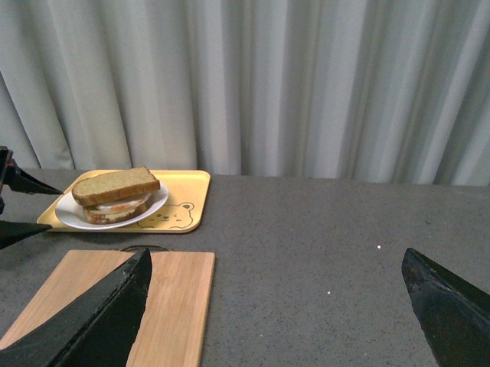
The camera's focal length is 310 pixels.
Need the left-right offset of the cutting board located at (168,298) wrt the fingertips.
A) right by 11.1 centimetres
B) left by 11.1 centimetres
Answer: B
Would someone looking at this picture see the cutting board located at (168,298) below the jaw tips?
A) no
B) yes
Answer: B
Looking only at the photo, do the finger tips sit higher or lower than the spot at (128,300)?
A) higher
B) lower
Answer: A
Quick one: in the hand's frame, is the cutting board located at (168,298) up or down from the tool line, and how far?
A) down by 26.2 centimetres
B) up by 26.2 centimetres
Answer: A
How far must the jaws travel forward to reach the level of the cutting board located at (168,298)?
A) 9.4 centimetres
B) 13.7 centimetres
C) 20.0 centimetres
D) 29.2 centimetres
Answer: C
